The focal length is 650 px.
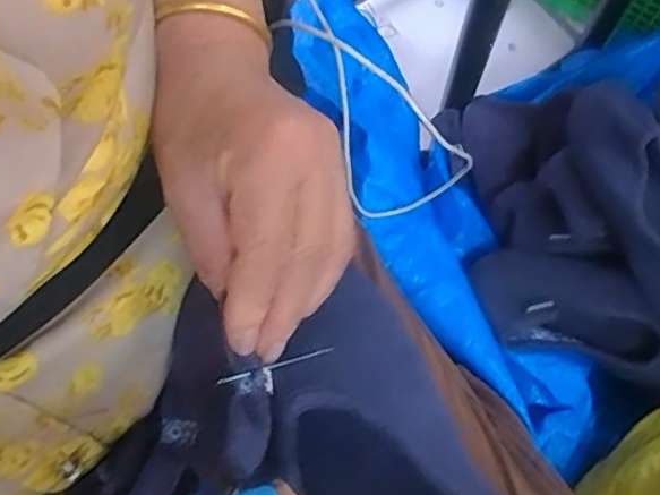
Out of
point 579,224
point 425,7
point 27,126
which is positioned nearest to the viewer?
point 27,126

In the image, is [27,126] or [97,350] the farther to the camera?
[97,350]

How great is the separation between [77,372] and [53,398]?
0.041 feet

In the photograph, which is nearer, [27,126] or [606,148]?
[27,126]

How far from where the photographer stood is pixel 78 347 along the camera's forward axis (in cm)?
27.3

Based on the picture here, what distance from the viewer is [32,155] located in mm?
177

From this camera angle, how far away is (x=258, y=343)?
0.886ft

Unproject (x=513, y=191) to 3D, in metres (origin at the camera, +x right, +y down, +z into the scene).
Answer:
(0.165, -0.050, 0.569)

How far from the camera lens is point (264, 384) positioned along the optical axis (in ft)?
0.900

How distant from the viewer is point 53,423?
0.922 feet

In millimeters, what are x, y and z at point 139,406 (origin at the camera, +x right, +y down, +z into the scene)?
(-87, 72, 315)

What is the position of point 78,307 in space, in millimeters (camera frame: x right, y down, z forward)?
(-100, 23, 273)

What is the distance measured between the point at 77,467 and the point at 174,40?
0.189 m

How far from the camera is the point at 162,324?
30.0cm

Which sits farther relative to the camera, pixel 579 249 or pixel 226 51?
pixel 579 249

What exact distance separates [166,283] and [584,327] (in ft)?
1.282

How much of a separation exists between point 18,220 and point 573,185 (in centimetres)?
44.0

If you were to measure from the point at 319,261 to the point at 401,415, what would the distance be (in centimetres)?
7.2

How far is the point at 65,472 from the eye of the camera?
0.982 ft

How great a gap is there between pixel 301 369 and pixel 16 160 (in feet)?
0.472

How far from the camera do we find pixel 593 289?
538 mm

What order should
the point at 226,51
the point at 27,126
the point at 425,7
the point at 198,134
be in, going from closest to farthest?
the point at 27,126
the point at 198,134
the point at 226,51
the point at 425,7

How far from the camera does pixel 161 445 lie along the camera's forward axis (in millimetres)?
316
